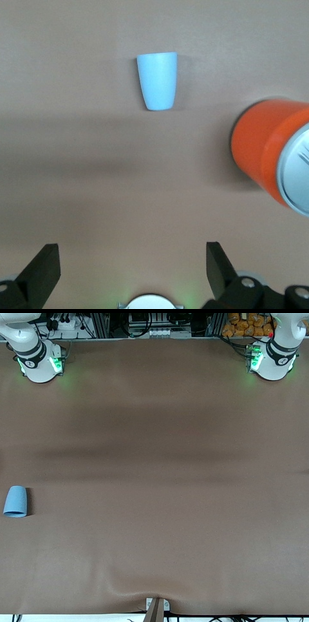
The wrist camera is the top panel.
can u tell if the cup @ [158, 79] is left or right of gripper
Right

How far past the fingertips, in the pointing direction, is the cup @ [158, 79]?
12.7 inches

